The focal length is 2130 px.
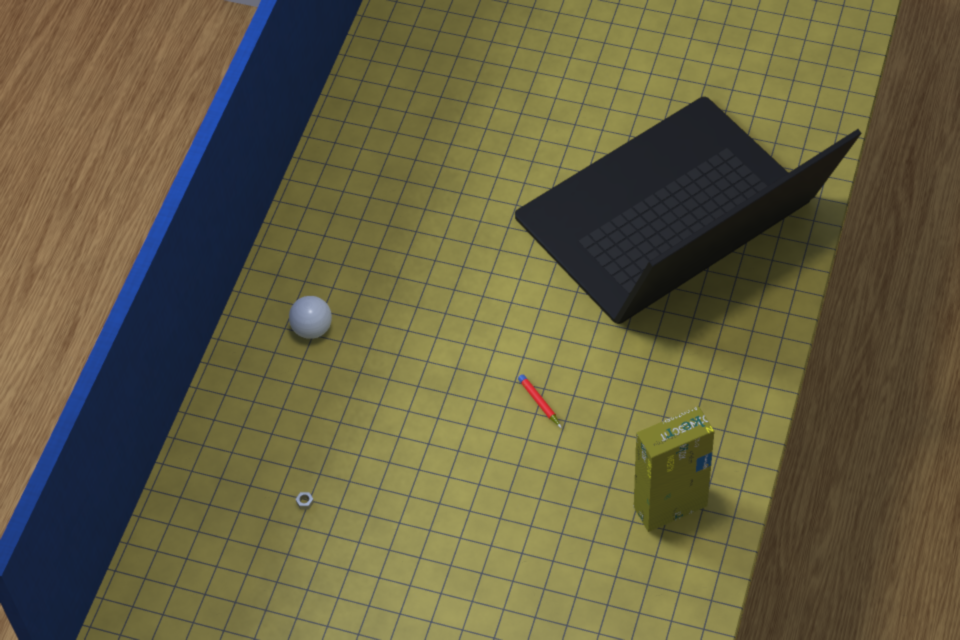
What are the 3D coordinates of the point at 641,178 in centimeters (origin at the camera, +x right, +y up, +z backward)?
(22.4, 19.6, -296.0)

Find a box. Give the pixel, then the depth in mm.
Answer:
(673, 468), 2554 mm

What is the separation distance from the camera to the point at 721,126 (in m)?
3.007

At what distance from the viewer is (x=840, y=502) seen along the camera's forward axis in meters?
3.515

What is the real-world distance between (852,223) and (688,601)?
4.609 feet

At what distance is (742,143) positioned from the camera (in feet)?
9.802

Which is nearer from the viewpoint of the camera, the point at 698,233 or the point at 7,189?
the point at 698,233

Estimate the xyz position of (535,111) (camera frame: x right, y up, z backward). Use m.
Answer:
(0.079, 0.298, -3.052)

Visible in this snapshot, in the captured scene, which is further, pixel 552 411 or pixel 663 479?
pixel 552 411

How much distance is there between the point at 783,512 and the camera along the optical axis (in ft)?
11.513

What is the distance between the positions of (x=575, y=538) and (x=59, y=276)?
151.8cm

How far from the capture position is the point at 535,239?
2917mm

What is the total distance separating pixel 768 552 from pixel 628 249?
31.25 inches

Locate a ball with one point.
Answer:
[310, 317]

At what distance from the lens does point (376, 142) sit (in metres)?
3.031

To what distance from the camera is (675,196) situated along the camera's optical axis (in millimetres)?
2938

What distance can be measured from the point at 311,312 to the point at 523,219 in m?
0.333

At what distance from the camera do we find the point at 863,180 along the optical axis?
153.27 inches
